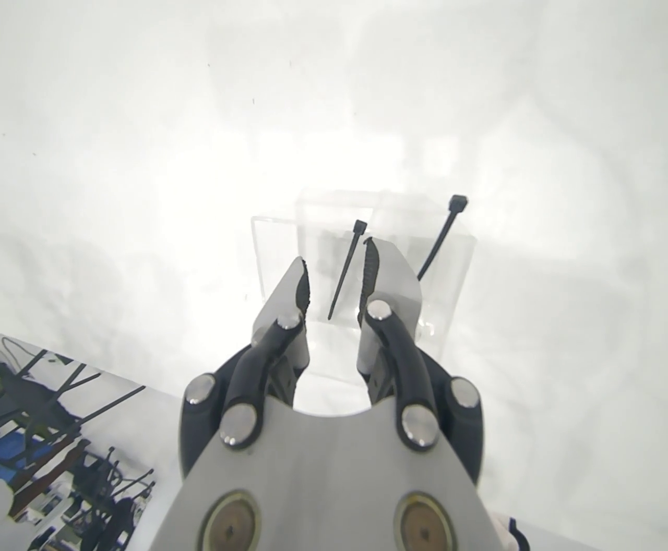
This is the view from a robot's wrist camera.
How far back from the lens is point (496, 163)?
about 10.5 centimeters
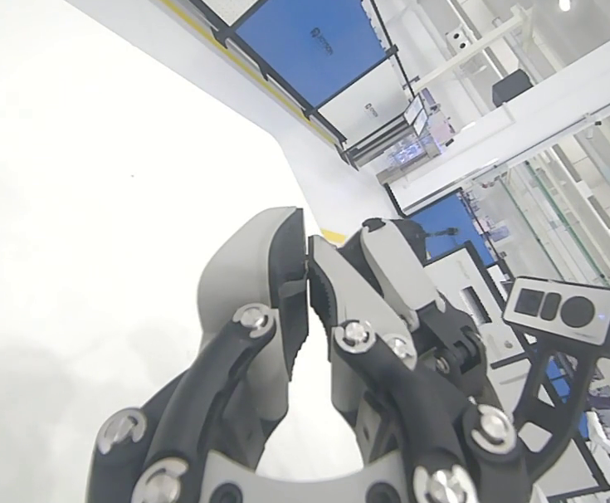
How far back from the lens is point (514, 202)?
about 445.7 centimeters
